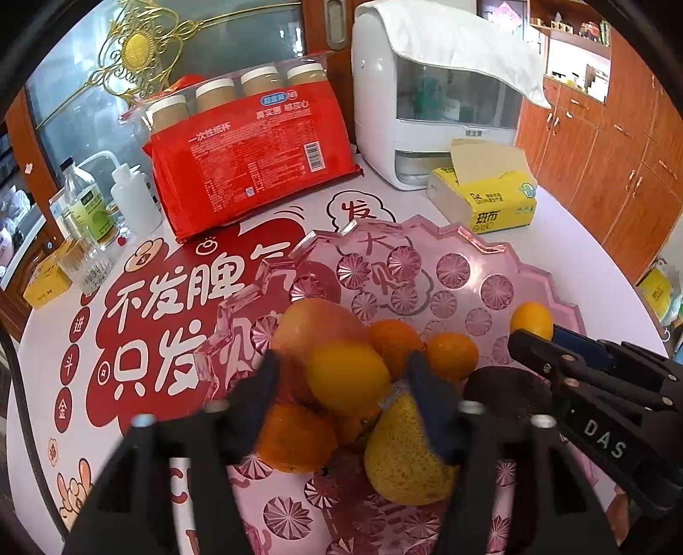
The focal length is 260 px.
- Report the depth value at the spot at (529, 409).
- about 10.6 centimeters
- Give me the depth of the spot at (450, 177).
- about 29.6 centimeters
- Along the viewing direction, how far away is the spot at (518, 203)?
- about 26.9 centimeters
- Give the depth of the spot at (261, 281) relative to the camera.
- about 18.0 centimeters
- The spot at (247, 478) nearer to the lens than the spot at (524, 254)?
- yes
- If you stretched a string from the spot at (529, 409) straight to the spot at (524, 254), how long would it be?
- about 24.3 centimeters
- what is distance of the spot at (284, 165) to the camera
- about 31.5 centimeters
